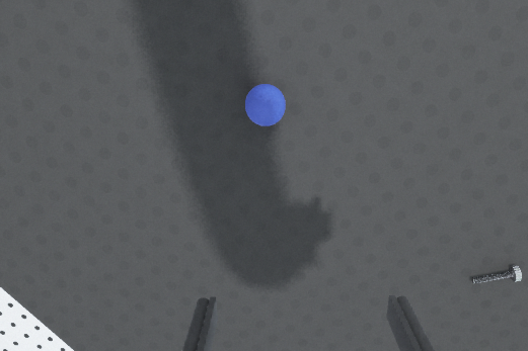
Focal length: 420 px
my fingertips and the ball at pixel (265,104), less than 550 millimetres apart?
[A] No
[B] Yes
B
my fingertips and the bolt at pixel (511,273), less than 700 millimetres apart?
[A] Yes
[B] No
A
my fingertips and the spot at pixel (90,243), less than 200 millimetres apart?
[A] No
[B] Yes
A
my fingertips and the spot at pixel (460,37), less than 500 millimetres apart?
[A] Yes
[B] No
A
